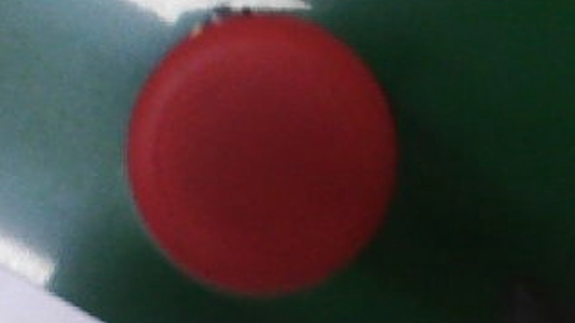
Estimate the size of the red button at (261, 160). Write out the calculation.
Physical size ≈ 4.4 cm
Edges: (261, 15), (261, 294)
Size in the image = 294 − 15 = 279 px
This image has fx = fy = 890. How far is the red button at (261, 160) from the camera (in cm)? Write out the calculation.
Depth = focal length × physical size ÷ size in the image = 890 × 4.4 ÷ 279 = 14.0 cm
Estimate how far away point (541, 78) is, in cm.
19.1
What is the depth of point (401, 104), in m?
0.192
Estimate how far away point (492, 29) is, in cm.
19.0
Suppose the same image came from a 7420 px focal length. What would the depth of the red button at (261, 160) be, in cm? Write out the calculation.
Depth = focal length × physical size ÷ size in the image = 7420 × 4.4 ÷ 279 = 117.0 cm
